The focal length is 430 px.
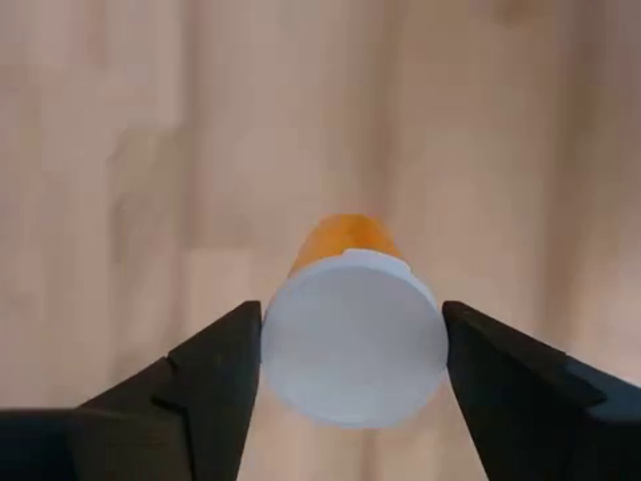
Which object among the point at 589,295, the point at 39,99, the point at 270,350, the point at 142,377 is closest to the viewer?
the point at 142,377

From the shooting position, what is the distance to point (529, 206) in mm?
293

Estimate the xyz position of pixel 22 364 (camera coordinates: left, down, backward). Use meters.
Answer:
(0.203, 0.084, -0.288)

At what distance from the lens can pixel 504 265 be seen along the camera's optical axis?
0.973 ft

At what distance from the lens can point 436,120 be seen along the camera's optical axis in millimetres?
284

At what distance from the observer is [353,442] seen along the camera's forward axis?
12.00 inches

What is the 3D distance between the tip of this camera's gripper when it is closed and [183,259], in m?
0.204

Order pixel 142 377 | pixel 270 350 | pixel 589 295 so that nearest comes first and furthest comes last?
pixel 142 377, pixel 270 350, pixel 589 295

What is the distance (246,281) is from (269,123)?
10.4 cm

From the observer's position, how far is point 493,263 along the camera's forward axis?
0.972 ft

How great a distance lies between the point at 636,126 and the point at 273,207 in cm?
24.9

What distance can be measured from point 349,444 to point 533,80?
27.7cm

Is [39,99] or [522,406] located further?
[39,99]

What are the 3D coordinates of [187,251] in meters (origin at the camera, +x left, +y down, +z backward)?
(0.088, 0.007, -0.286)

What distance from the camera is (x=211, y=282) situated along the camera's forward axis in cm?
28.9

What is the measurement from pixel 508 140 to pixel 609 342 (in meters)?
0.161

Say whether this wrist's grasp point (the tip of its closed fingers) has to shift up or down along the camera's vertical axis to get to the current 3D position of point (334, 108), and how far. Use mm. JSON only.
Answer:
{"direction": "up", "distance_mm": 104}

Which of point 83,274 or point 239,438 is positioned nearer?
point 239,438

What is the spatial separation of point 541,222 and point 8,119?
35.6cm

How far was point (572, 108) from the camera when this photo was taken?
0.287 metres

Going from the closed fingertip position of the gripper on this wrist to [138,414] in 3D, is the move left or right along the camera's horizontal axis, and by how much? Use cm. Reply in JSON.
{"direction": "left", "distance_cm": 3.3}

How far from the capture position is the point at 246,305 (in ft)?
0.340

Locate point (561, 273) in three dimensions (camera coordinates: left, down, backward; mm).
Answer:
(-166, 23, -299)

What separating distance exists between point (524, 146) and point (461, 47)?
0.252 feet

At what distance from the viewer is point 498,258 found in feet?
0.971

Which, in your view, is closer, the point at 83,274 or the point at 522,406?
the point at 522,406

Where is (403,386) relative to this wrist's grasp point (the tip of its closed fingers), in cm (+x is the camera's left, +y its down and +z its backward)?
(-1.0, 1.6, 0.7)
